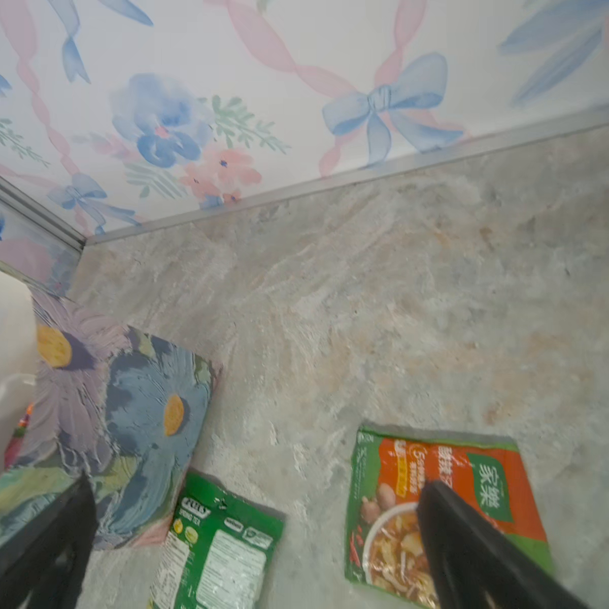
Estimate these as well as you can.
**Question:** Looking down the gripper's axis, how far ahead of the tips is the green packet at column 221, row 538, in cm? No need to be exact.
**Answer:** 15 cm ahead.

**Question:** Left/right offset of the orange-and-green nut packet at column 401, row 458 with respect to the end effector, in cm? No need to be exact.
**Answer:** Should be 13 cm right.

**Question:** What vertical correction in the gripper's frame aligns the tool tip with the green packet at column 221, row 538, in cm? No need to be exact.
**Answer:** You'd move 26 cm down.

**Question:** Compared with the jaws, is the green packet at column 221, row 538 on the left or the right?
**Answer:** Left, no doubt.

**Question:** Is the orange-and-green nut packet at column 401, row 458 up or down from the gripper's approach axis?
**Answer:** Move down.

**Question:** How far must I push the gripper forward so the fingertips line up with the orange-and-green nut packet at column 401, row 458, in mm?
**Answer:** 157 mm.

